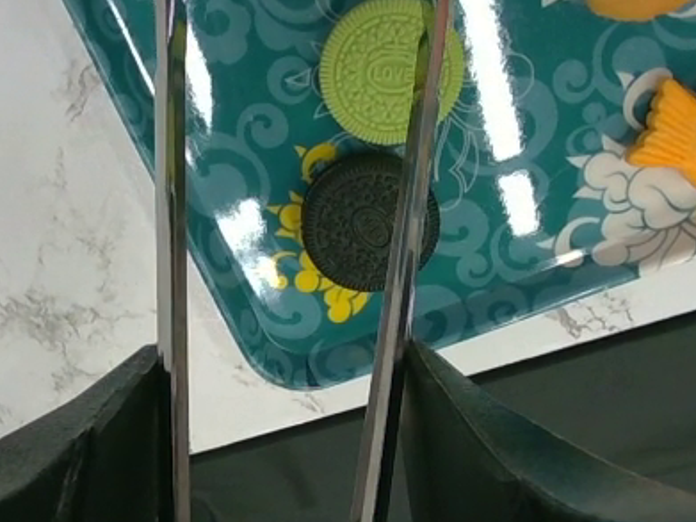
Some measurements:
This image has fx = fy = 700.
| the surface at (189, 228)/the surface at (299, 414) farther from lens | The surface at (299, 414) |
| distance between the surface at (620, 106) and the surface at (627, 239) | 4.9 cm |
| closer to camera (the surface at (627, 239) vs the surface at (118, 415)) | The surface at (118, 415) |
